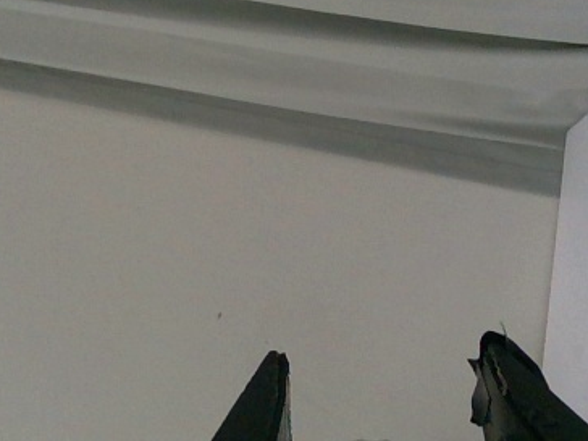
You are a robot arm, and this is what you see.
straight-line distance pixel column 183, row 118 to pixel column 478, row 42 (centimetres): 48
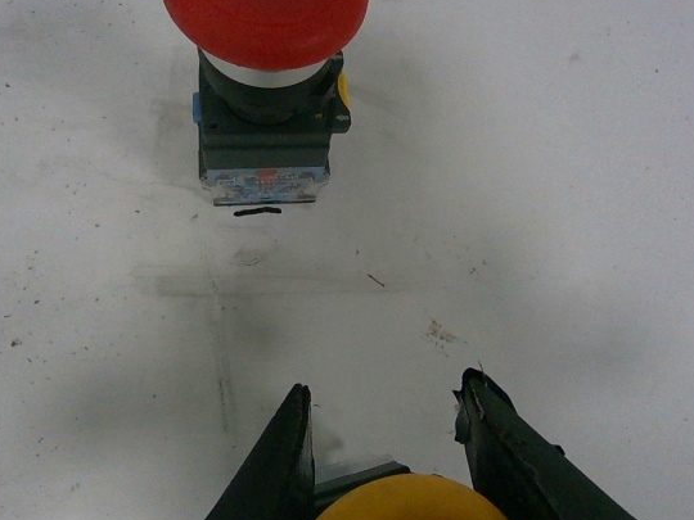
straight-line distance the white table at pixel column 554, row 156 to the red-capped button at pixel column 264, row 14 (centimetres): 13
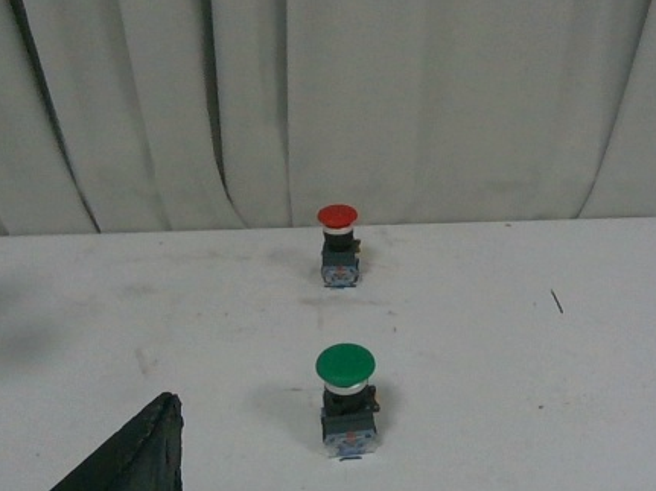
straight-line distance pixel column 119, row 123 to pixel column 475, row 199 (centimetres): 40
